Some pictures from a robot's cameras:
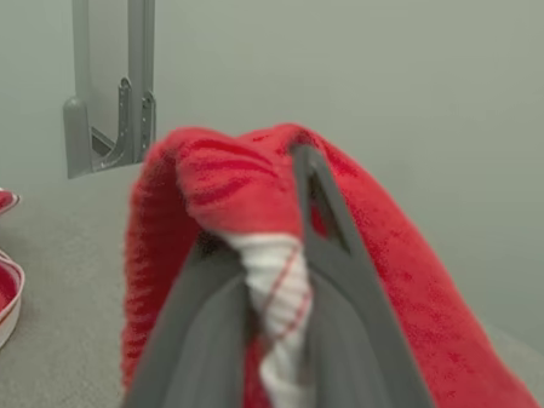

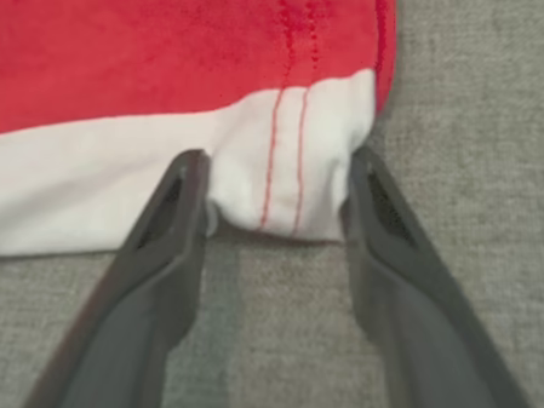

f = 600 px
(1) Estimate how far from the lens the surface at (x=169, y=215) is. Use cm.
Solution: 9.6
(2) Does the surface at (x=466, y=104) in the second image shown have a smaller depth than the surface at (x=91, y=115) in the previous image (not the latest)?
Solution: Yes
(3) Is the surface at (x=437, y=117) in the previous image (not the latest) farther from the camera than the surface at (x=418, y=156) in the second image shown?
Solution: Yes
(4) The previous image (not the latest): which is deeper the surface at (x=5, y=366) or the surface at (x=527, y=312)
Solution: surface at (x=527, y=312)
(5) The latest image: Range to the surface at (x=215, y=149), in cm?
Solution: 11.4
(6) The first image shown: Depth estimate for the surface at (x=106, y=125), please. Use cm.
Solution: 114.7
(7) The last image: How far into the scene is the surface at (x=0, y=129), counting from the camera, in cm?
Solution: 12.7
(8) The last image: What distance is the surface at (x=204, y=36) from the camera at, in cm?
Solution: 12.4
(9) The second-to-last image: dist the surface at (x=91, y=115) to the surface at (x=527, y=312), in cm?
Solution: 79.3
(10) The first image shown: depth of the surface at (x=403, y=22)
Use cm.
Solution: 70.2
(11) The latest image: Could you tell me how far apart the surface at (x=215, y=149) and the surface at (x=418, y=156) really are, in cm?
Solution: 3.7
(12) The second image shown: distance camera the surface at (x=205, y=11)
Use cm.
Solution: 12.4
